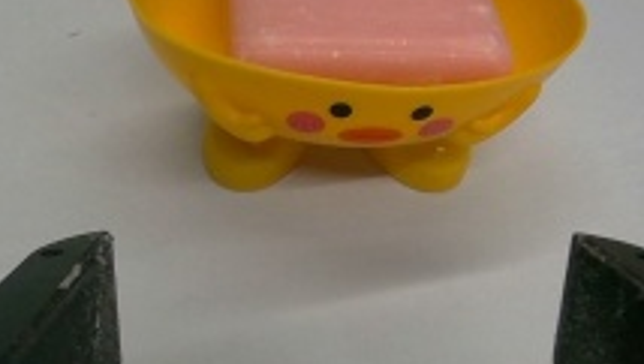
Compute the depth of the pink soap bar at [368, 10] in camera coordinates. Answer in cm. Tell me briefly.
18.0 centimeters from the camera.
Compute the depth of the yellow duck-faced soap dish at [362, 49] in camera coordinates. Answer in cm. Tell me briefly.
17.2 centimeters from the camera.
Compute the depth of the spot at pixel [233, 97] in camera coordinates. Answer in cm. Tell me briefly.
16.7 centimeters from the camera.
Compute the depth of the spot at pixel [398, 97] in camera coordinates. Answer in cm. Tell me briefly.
16.4 centimeters from the camera.
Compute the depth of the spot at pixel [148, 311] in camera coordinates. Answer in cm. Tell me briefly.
17.6 centimeters from the camera.
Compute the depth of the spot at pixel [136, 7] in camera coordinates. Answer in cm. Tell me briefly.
16.7 centimeters from the camera.
